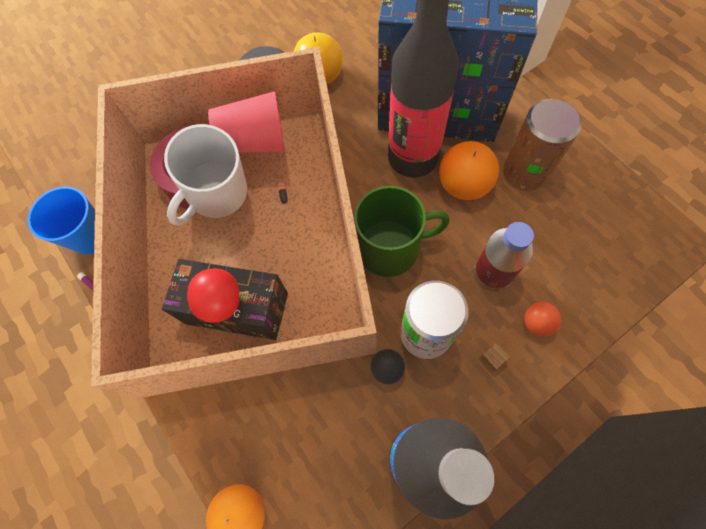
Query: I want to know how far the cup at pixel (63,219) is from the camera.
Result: roughly 658mm
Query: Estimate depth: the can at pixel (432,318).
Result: roughly 489mm
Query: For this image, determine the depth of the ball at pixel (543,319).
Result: roughly 565mm
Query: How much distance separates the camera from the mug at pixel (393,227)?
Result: roughly 659mm
